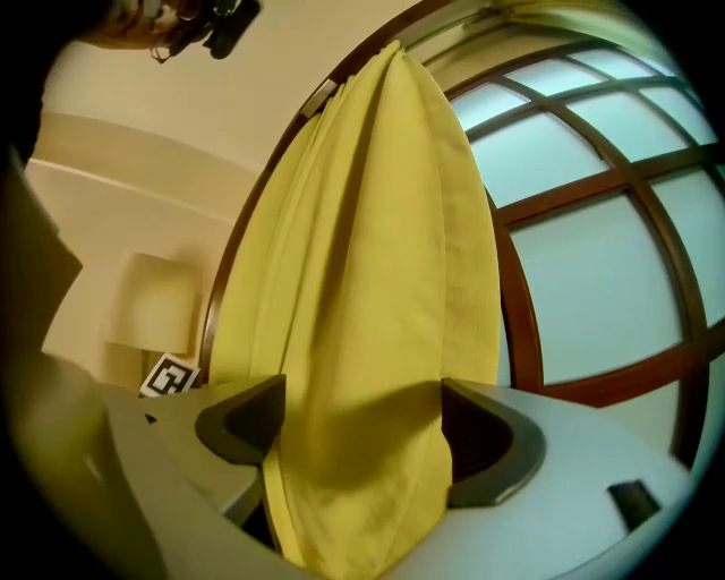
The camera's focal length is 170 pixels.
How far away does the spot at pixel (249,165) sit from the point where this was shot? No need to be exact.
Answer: around 123 cm
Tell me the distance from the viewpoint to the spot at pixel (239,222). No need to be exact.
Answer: around 61 cm
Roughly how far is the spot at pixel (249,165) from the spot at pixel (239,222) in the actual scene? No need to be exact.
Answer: around 123 cm
